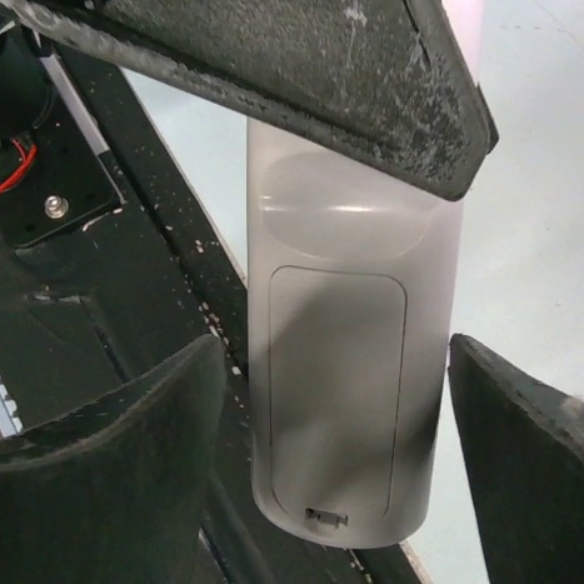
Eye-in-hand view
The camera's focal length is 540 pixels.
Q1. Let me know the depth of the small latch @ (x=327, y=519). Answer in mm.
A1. The small latch @ (x=327, y=519) sits about 119 millimetres away.

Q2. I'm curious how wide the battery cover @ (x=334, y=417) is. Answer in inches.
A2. Approximately 1.0 inches.

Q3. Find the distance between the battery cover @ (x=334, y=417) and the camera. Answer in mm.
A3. Roughly 111 millimetres from the viewpoint.

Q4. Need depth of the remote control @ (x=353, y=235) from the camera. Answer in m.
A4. Looks like 0.099 metres.

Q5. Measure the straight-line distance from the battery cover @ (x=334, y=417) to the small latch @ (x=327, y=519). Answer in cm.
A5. roughly 2.6 centimetres

